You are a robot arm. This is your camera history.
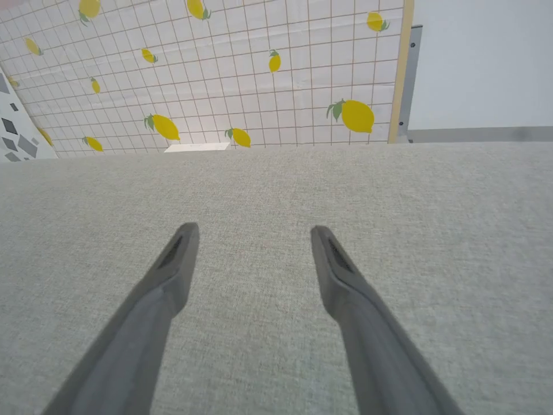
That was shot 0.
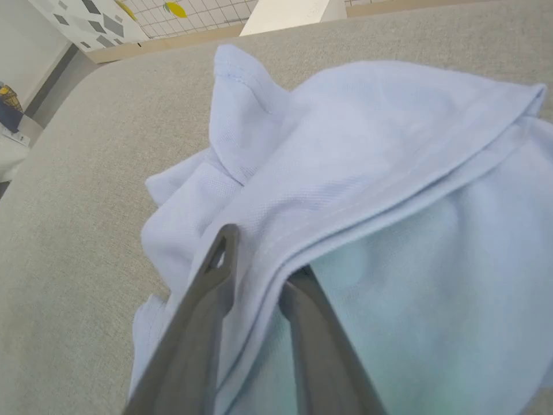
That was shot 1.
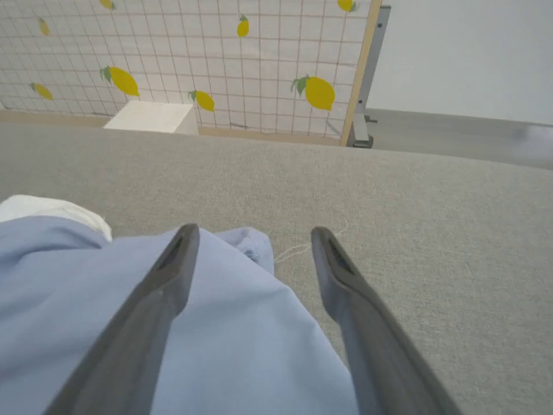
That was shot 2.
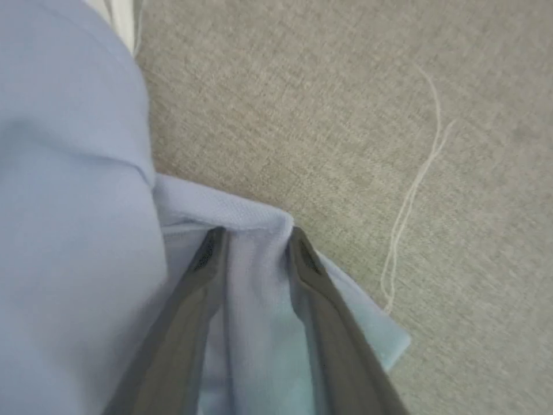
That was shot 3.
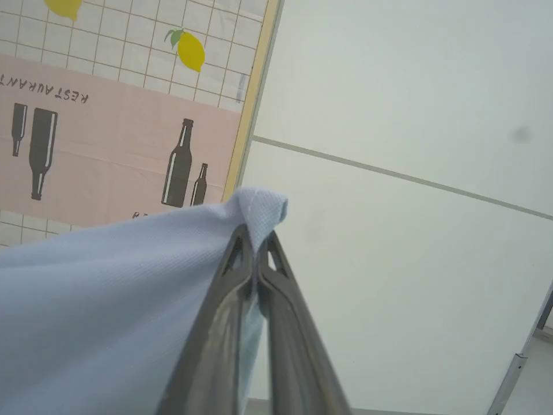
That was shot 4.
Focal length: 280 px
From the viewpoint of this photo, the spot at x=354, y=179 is 0.813 m away.
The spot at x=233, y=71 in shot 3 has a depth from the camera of 0.095 m.
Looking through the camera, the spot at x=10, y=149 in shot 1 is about 1.083 m away.
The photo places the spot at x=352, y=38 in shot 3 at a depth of 0.101 m.
